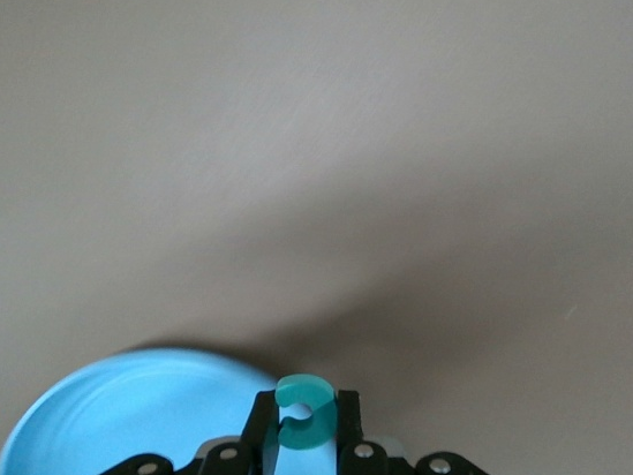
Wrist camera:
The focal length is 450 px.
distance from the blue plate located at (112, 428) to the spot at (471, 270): 0.23m
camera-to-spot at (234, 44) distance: 0.24m
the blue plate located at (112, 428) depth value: 0.27m
